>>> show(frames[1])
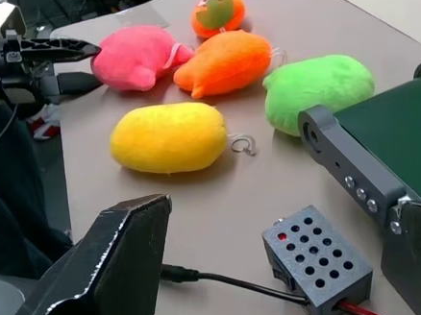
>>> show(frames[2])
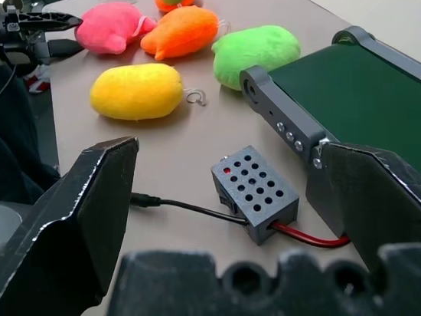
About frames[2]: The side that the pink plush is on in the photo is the left.
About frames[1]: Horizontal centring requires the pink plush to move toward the right.
